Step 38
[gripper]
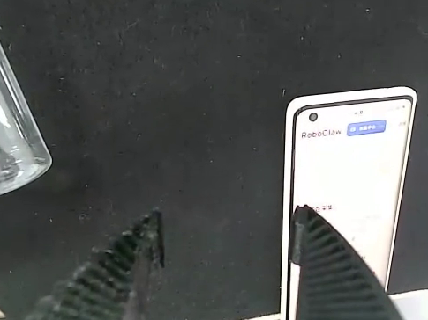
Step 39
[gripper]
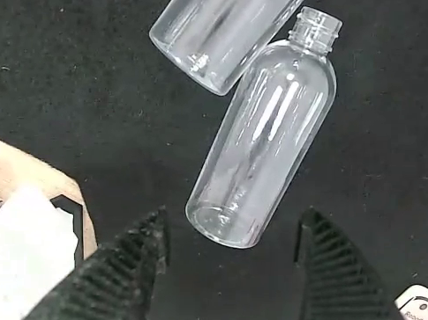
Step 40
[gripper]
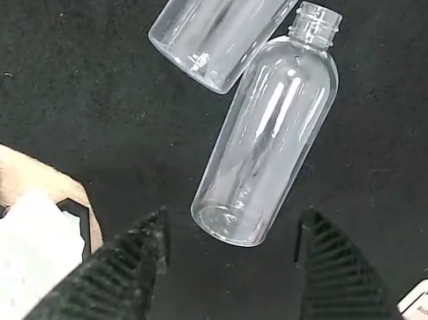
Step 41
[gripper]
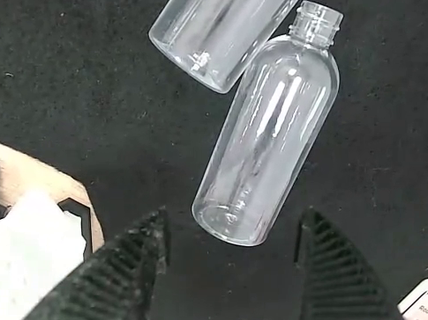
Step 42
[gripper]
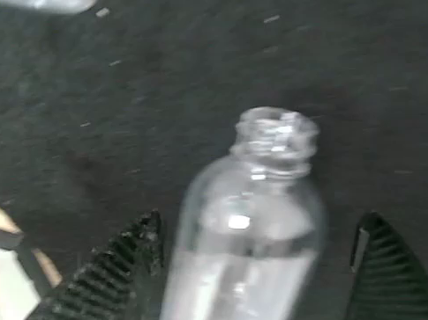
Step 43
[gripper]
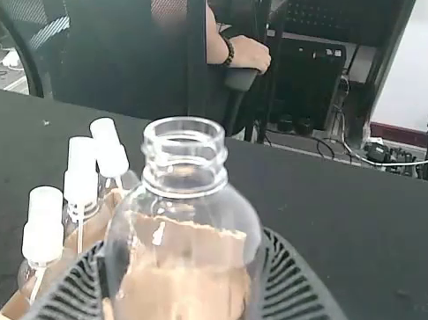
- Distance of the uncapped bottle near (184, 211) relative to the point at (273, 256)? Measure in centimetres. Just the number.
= 2.8
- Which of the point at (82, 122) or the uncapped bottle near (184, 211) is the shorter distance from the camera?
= uncapped bottle near (184, 211)
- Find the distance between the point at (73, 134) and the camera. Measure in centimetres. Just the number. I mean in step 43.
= 47.8
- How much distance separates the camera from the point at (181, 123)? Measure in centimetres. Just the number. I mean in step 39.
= 20.6
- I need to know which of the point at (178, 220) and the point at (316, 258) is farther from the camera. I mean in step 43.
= point at (316, 258)
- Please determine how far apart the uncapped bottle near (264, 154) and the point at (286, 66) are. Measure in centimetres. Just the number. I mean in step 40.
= 3.8
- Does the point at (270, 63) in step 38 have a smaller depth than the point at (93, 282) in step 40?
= Nope.
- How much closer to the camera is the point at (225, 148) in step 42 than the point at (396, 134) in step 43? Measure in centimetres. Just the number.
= 151.4
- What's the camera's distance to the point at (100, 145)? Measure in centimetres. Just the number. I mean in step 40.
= 20.6
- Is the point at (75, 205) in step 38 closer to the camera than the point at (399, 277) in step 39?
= Yep.
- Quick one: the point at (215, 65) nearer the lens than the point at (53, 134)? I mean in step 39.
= Yep.
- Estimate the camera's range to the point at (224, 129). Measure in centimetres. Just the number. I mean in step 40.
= 18.5
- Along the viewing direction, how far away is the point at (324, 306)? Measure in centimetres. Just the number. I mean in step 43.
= 9.1
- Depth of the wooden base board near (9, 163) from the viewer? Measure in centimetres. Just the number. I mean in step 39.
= 20.6
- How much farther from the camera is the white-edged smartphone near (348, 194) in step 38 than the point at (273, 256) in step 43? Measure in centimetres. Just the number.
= 12.9
